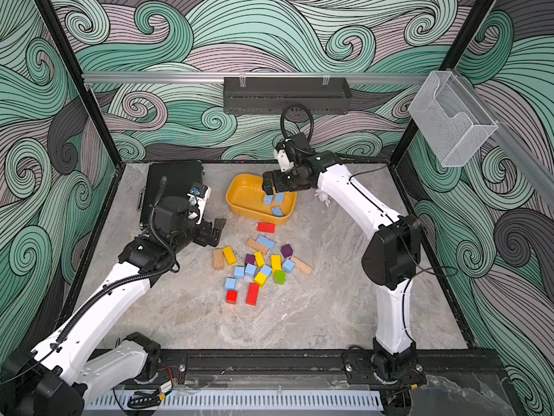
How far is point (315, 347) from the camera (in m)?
0.786
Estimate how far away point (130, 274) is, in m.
0.502
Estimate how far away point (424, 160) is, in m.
1.077
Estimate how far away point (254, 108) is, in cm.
105.7
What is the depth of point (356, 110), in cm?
107.8
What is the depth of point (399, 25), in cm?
86.4
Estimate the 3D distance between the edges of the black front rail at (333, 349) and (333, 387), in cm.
8.6
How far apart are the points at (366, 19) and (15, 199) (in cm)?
108.1
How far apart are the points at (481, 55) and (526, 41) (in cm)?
13.0
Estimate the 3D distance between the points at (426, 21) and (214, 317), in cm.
106.0
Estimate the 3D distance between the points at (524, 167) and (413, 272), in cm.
39.6
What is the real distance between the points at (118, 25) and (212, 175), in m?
0.595
